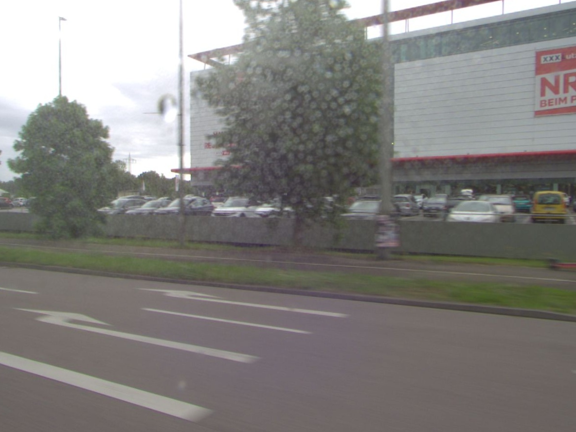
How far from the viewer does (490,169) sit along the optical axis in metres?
67.8

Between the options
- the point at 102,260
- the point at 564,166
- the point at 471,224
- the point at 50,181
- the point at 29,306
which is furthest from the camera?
the point at 564,166

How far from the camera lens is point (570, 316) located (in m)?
7.41

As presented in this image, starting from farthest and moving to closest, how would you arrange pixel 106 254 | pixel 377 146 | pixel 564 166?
pixel 564 166 > pixel 377 146 > pixel 106 254

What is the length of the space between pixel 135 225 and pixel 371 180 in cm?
1731

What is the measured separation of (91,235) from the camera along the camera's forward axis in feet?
74.1

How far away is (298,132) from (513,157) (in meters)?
53.2

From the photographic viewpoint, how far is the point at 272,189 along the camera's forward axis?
1752 centimetres

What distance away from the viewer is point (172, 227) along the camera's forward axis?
26605mm

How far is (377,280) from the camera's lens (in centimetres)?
989

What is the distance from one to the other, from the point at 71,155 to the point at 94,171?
1.25 m

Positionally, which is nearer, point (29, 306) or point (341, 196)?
point (29, 306)

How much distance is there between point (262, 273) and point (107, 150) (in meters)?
15.4

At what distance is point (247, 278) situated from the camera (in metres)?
10.4

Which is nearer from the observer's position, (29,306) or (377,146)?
(29,306)

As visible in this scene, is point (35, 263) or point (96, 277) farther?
point (35, 263)

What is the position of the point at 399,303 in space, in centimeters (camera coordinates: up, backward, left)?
(-147, -854, -193)

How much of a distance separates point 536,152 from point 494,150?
499cm

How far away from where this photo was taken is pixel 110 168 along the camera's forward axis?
77.7 feet

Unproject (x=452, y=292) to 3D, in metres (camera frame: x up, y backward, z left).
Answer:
(-1.32, -8.80, -2.92)

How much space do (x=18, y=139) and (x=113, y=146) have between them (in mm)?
4289

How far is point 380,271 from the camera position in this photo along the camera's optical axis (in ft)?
37.8

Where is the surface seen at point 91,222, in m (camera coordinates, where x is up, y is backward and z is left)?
(-0.29, -21.89, 9.29)
